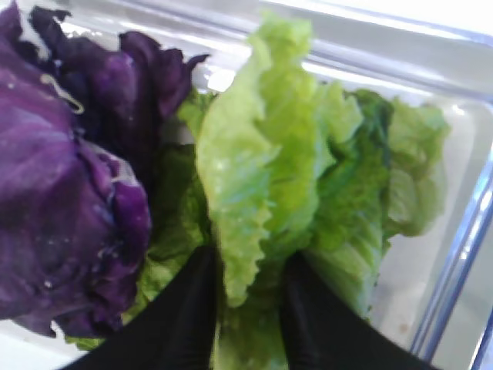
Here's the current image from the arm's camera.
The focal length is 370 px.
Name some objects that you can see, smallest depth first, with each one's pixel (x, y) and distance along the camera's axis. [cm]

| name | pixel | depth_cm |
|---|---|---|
| purple cabbage | [75, 219] | 10.0 |
| purple cabbage | [126, 93] | 11.1 |
| clear plastic bin | [433, 297] | 14.0 |

